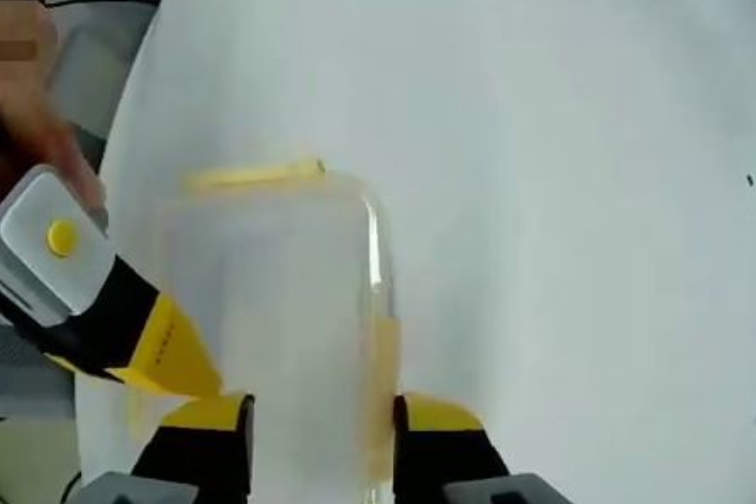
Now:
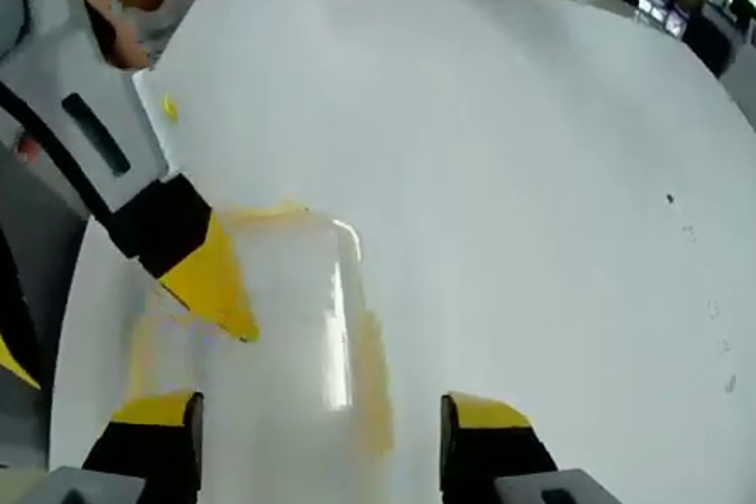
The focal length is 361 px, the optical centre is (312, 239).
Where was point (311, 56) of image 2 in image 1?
out of view
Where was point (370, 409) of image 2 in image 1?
[378, 409]
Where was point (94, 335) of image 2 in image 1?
hidden
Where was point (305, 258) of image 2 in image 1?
[323, 227]
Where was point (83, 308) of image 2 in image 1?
hidden
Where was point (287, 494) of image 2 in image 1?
[288, 478]
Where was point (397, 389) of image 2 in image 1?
[410, 391]
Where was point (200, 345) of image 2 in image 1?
[209, 320]
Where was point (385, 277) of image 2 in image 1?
[414, 258]
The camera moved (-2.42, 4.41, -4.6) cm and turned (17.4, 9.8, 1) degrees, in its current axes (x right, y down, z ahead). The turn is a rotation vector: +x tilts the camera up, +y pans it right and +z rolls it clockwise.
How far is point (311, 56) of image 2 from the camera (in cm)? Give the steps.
Same point in image 1: out of view, so can't triangulate
Depth by eye ≈ 37.4 cm
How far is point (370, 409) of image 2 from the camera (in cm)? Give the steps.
Same point in image 1: (378, 409)
Lens distortion: too large to triangulate
Depth by eye ≈ 19.7 cm
